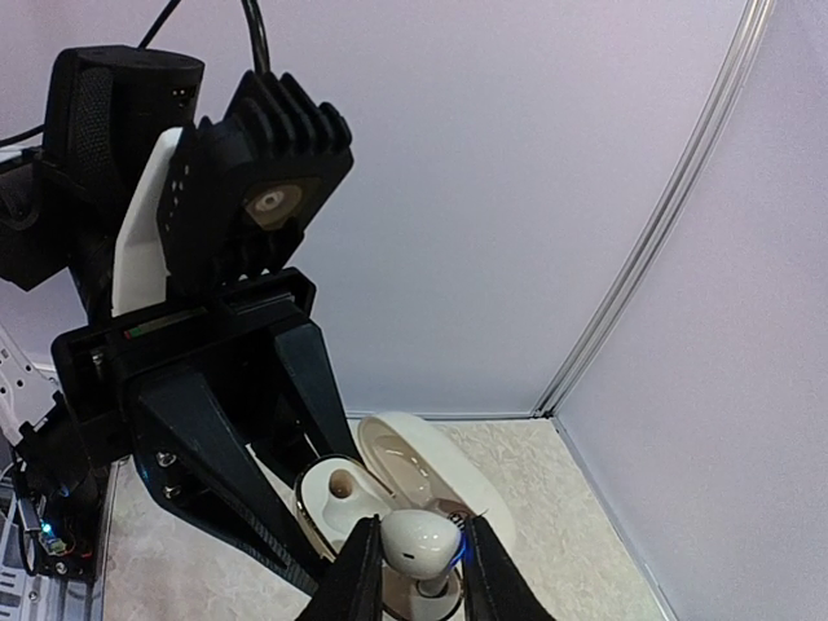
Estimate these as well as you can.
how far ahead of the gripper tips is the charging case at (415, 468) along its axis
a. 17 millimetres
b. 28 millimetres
a.
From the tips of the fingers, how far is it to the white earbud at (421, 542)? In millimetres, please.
10 millimetres.
